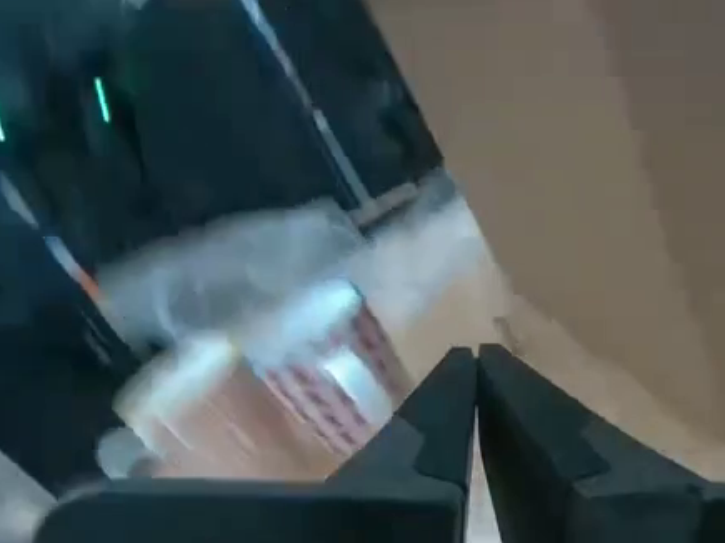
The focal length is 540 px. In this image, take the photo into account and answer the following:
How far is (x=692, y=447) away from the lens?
0.243 metres

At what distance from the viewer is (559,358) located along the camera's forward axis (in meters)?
0.350

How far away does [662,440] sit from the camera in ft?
0.836

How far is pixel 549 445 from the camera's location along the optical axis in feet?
0.208

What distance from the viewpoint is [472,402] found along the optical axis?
79mm

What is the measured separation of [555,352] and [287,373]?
0.179 meters

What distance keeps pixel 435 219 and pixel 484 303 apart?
0.894ft

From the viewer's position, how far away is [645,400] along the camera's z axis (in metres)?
0.279

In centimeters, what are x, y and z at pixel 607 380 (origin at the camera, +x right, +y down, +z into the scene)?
(14.7, 6.5, 30.9)

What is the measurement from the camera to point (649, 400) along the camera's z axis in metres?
0.278

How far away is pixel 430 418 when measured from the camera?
71 mm

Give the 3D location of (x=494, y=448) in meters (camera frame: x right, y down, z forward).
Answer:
(0.022, 0.029, 0.086)

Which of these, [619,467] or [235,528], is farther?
[619,467]

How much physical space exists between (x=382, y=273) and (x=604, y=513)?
2.068ft

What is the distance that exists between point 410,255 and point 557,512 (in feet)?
2.005

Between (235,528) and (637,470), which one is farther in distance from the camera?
(637,470)

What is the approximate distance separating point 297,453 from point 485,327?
17.7 cm

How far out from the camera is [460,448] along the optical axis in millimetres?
64

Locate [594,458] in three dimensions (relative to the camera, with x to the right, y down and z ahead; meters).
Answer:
(0.027, 0.022, 0.059)
